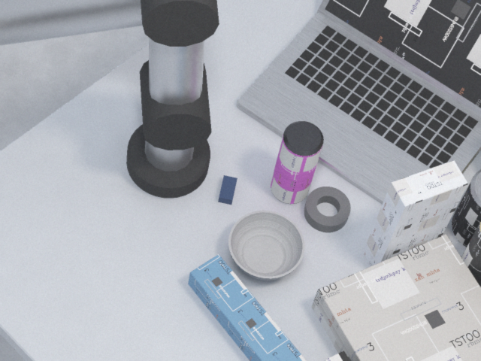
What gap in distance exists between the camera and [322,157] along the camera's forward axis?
1.873 m

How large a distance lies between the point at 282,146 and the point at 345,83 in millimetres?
232

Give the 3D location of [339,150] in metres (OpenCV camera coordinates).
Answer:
(0.138, -0.041, 1.881)

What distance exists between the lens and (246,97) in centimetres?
191.0

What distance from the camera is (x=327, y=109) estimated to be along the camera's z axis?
75.38 inches

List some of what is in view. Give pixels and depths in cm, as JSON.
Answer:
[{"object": "bowl", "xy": [266, 244], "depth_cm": 180.2}, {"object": "block", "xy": [227, 189], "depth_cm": 182.8}]

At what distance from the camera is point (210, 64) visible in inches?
76.64

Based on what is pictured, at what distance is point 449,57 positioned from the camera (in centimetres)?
193.4

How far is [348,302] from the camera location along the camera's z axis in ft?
5.629

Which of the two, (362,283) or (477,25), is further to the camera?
(477,25)

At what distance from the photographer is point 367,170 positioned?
187.0 cm

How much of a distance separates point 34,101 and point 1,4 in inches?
40.79

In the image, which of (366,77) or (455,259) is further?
(366,77)

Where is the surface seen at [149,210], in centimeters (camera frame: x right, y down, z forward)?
(-12.2, 4.1, 181.3)

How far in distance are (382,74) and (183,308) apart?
473 mm

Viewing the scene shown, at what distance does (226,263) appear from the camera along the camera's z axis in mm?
1746

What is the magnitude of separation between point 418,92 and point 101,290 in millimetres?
550
